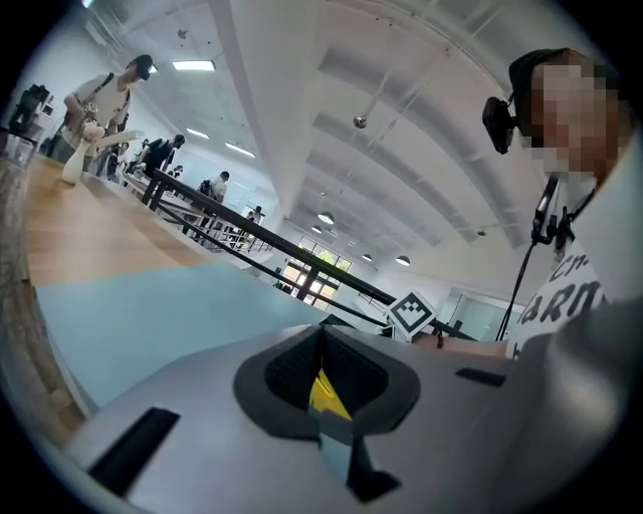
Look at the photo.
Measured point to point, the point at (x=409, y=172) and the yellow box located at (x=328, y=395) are 4.04 m apart.
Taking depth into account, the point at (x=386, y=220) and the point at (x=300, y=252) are 5.04 m apart.
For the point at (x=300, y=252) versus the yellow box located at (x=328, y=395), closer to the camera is the yellow box located at (x=328, y=395).
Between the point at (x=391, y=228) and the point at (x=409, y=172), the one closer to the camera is the point at (x=409, y=172).
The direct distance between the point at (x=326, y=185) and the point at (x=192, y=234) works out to 4.23 m.
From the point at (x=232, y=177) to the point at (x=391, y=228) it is 5.97 m.
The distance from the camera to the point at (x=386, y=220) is 5.15 m.
